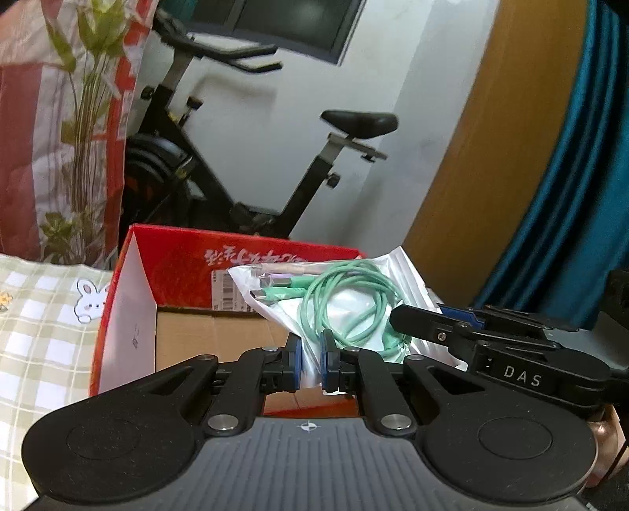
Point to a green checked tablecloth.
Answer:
(39, 338)

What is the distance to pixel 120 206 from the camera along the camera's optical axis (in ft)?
2.670

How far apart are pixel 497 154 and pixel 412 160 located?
14.07 inches

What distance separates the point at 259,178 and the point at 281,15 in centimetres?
77.8

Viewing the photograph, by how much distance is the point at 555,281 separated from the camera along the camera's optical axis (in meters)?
0.585

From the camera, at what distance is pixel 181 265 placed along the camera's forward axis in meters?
0.331

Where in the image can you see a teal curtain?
(570, 197)

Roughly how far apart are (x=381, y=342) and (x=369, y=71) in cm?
118.8

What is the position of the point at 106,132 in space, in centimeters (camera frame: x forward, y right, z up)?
(59.0, -54.6, 35.8)

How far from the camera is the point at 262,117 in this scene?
3.517 feet

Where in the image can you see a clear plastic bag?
(351, 313)

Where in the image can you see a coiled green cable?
(346, 287)

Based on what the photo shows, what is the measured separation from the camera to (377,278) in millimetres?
200

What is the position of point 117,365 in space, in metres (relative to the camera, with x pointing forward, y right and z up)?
(0.176, -0.143, -0.074)

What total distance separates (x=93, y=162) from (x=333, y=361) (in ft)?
2.647

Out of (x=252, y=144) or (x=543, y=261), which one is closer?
(x=543, y=261)

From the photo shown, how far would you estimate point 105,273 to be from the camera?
15.16 inches

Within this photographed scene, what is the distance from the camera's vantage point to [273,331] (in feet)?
1.312

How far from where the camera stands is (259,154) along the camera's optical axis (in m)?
1.148

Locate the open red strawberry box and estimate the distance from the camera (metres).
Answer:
(177, 260), 0.326 metres

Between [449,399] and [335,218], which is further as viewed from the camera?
[335,218]

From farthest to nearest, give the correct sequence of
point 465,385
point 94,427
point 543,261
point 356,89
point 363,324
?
point 356,89
point 543,261
point 363,324
point 465,385
point 94,427
